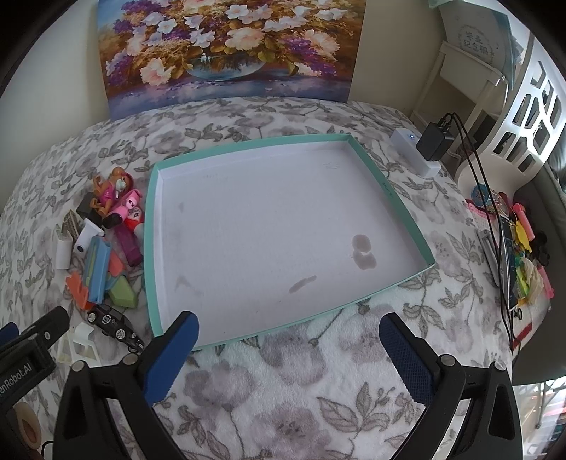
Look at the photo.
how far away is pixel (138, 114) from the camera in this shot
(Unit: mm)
Approximately 355 millimeters.
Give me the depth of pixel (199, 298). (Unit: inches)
Approximately 7.8 inches.
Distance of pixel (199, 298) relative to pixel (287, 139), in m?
Approximately 0.237 meters.
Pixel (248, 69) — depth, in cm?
Approximately 34.3 centimeters.
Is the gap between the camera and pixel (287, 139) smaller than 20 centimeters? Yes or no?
No.
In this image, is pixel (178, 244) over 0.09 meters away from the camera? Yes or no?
Yes.
